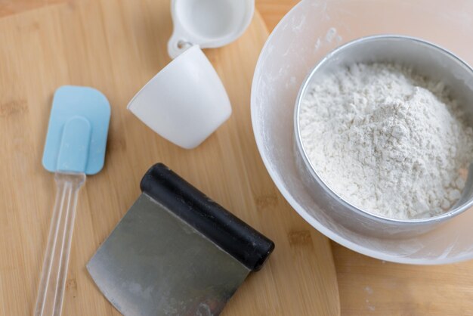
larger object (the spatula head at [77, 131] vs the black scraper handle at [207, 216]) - The black scraper handle.
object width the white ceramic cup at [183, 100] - 7 centimeters.
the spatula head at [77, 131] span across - 5 centimeters.
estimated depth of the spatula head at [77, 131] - 67 centimeters.
